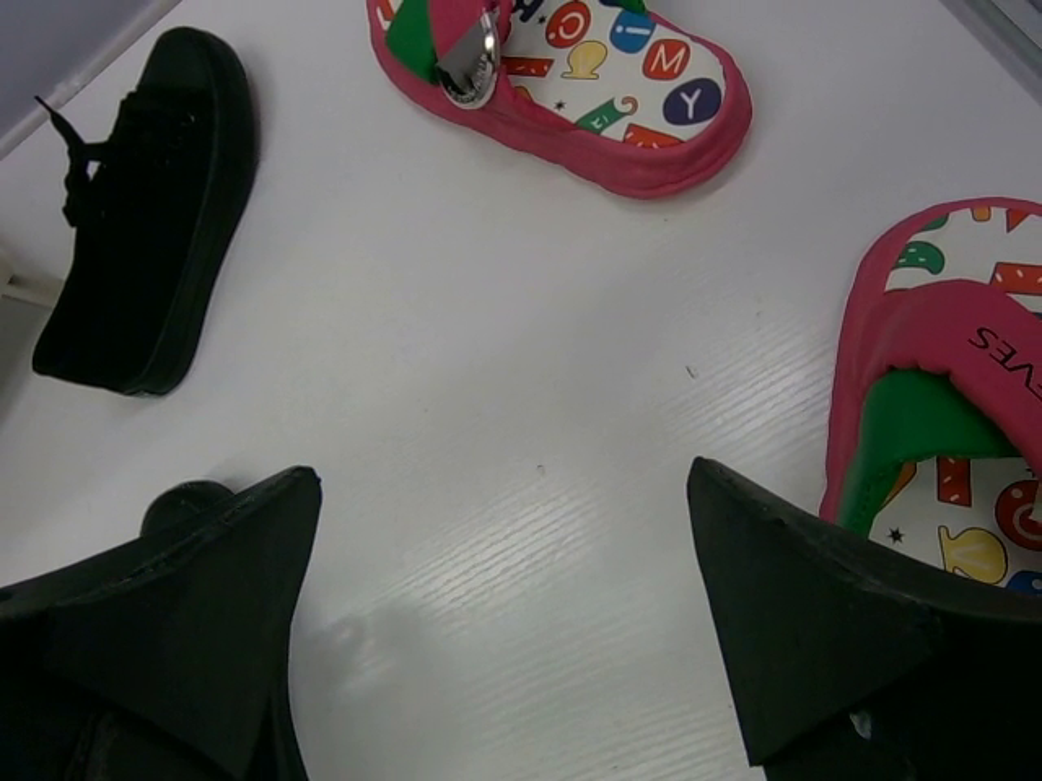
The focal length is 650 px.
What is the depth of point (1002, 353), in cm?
20.1
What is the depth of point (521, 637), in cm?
32.5
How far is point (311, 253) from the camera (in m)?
0.410
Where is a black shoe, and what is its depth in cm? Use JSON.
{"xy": [157, 212], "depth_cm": 39.7}
